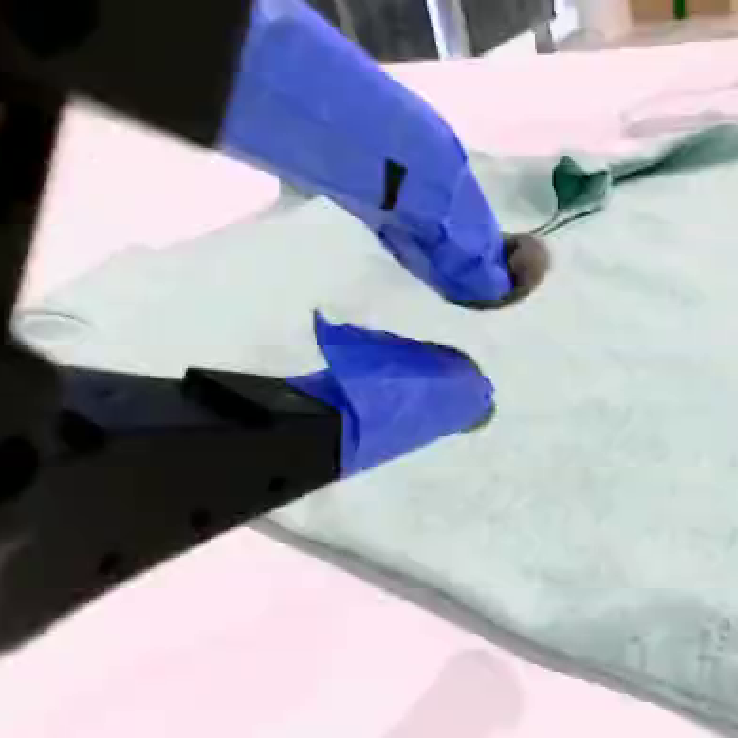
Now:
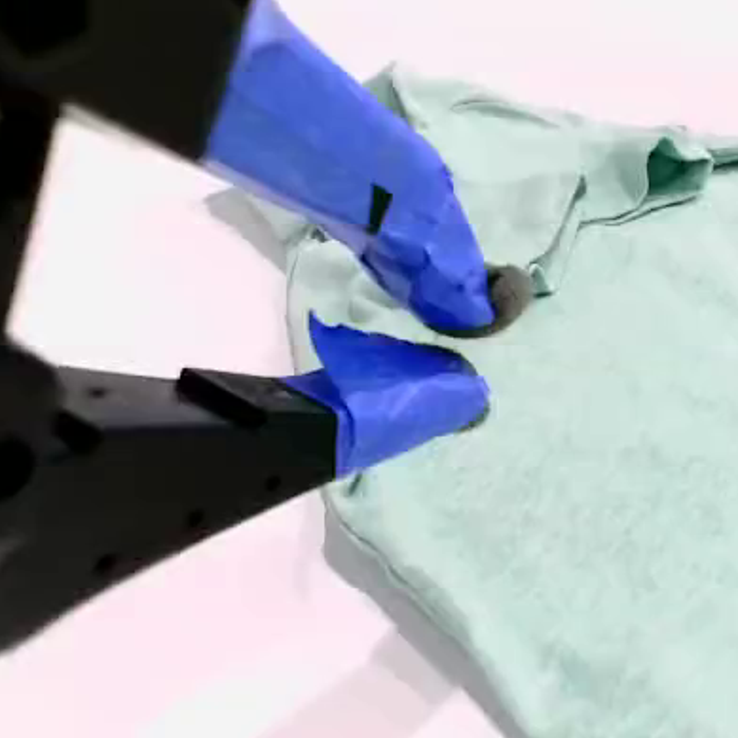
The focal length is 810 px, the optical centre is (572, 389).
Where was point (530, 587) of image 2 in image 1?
[506, 524]
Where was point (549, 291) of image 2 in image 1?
hidden
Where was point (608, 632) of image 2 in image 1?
[580, 544]
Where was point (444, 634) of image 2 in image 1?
[438, 575]
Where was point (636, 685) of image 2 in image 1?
[611, 578]
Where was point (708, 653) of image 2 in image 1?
[669, 544]
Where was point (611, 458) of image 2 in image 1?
[562, 417]
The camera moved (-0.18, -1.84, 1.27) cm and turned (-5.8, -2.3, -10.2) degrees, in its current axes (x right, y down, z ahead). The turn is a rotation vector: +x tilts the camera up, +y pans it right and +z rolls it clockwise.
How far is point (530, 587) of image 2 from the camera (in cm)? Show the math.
Match in image 1: (506, 524)
Lens distortion: too large to triangulate
Depth by eye ≈ 9.6 cm
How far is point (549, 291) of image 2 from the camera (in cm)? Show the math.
Match in image 1: hidden, so can't triangulate
Depth by eye ≈ 14.5 cm
